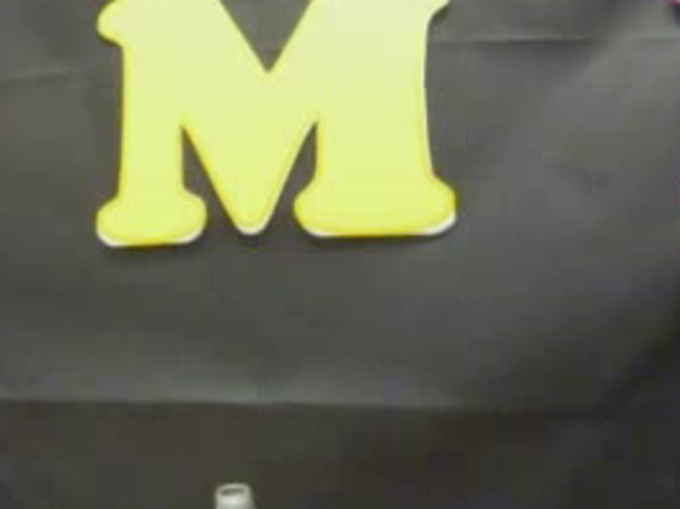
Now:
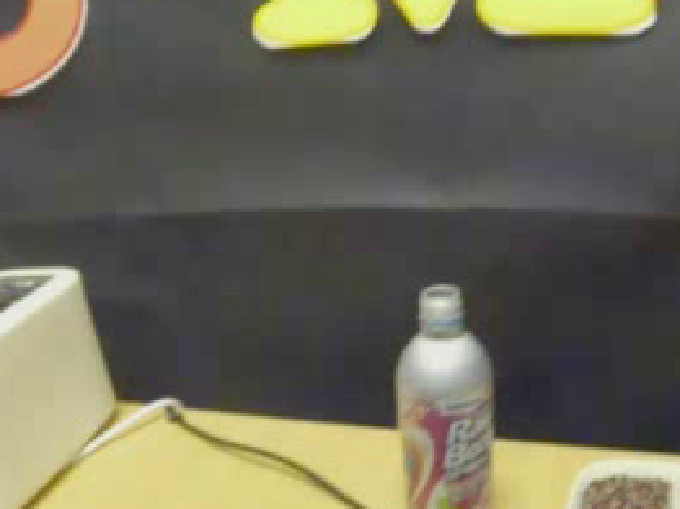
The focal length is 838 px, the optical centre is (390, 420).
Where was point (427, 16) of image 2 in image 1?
[250, 219]
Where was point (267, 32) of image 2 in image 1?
[109, 230]
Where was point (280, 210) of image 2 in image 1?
[115, 396]
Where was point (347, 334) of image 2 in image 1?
out of view
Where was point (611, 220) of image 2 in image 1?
[411, 408]
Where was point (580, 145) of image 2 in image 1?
[381, 340]
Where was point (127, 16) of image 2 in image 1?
out of view
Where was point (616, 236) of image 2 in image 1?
[416, 422]
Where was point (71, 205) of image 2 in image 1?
out of view
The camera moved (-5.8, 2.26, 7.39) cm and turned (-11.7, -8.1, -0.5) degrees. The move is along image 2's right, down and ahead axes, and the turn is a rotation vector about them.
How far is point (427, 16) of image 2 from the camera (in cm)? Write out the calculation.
Same point in image 1: (250, 219)
Lens distortion: too large to triangulate
Depth by eye ≈ 62.6 cm
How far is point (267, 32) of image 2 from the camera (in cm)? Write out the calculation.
Same point in image 1: (109, 230)
Lens distortion: too large to triangulate
Depth by eye ≈ 66.2 cm
